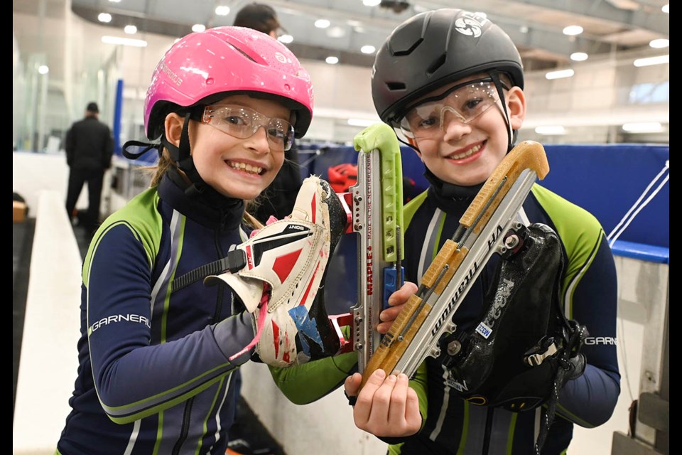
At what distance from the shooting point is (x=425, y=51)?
3.72 feet

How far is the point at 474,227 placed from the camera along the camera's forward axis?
2.97ft

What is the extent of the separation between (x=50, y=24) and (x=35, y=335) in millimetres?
12278

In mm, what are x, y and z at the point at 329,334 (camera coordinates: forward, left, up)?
(938, 19, -182)

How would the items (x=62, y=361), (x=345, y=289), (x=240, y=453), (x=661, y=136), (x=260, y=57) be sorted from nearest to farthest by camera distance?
(x=260, y=57), (x=62, y=361), (x=240, y=453), (x=345, y=289), (x=661, y=136)

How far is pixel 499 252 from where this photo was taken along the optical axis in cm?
92

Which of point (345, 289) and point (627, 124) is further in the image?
point (627, 124)

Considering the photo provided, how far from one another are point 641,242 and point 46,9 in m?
13.1

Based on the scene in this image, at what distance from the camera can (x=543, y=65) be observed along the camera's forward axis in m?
14.6

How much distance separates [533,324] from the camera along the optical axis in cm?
92

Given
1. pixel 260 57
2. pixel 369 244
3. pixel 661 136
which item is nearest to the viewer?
pixel 369 244

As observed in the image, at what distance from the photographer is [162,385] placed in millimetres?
886

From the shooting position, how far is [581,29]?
1442cm

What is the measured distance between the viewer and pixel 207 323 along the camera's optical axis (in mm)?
1114

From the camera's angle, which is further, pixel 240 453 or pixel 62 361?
pixel 240 453

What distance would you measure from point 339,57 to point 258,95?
1482 centimetres

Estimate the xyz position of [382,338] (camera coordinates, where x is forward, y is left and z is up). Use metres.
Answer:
(0.98, -0.07, -0.20)

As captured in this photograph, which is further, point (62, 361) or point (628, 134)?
point (628, 134)

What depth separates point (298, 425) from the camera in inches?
102

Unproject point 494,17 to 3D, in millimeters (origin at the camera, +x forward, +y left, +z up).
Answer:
(14492, -4052, 5530)

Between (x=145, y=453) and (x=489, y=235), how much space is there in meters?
0.79

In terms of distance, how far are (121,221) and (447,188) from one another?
650 millimetres

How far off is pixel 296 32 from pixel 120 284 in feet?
46.6
